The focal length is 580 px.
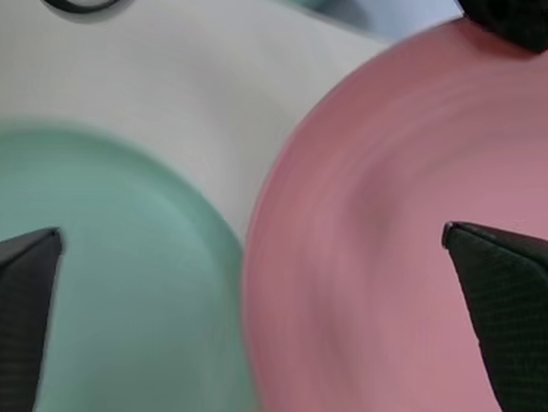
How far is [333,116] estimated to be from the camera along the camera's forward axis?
0.212m

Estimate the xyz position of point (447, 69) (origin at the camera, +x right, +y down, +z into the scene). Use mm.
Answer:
(60, -48, 211)

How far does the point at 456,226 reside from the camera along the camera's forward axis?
11.0 cm

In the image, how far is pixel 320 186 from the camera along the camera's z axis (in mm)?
214

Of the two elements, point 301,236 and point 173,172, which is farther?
point 173,172

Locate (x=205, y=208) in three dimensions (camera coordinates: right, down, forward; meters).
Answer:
(-0.042, 0.002, 0.351)

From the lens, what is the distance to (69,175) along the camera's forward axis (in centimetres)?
30.7

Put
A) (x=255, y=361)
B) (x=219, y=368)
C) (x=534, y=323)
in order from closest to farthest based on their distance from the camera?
(x=534, y=323) < (x=255, y=361) < (x=219, y=368)

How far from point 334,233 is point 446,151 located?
50mm

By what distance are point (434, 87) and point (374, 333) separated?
0.089 m

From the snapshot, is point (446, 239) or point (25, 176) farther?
point (25, 176)

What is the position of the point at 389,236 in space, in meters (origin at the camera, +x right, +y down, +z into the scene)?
(0.041, 0.011, 0.218)

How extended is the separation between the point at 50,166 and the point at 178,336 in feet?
0.377

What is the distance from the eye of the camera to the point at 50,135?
1.034 feet

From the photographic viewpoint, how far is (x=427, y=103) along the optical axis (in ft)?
0.704

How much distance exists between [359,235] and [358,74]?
5.8cm

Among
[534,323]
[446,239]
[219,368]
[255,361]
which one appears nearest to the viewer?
[534,323]

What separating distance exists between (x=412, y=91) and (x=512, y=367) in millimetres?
139

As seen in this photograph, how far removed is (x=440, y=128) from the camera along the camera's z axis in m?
0.218

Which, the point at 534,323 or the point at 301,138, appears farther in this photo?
the point at 301,138

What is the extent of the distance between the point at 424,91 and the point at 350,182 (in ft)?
0.134

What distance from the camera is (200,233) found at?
0.337 m

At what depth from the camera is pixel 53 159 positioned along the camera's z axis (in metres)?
0.306
